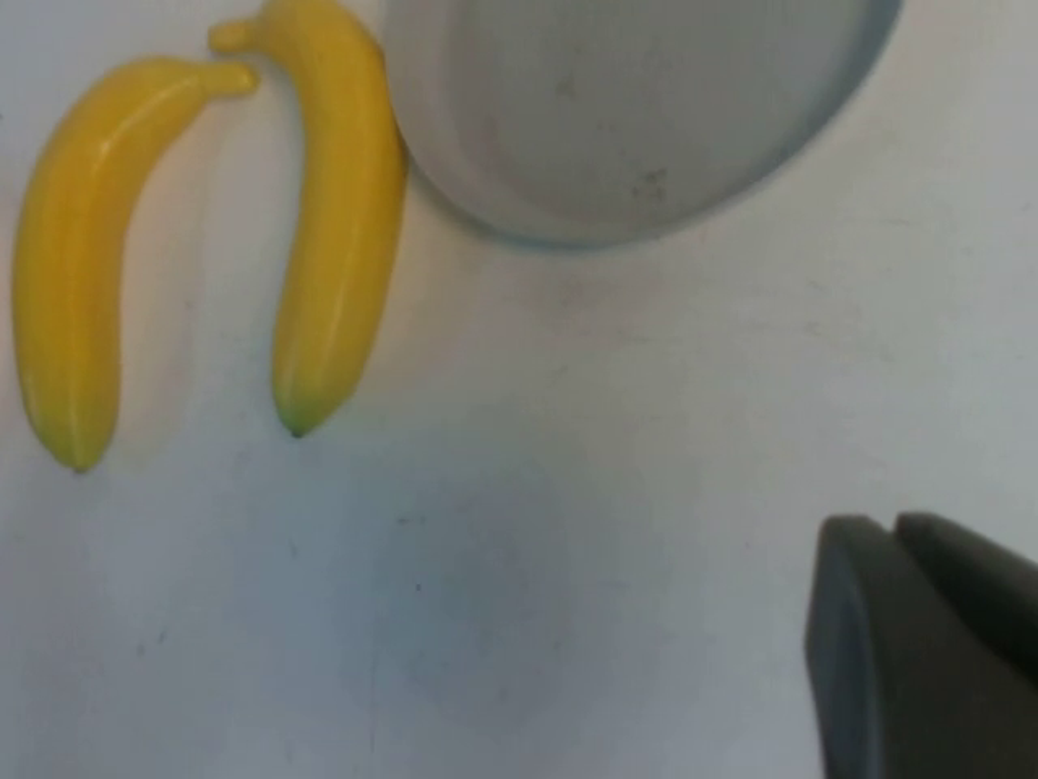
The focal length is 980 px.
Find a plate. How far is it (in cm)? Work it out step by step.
Location: (568, 120)
Edges: (399, 121), (826, 121)
Size in pixels = 826 − 399 = 427 px
True size ≈ 15.4 cm
Depth = focal length × true size / size in pixels = 980 × 15.4 / 427 = 35.3 cm
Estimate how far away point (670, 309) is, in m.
0.335
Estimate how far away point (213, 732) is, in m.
0.378
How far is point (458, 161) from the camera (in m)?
0.368
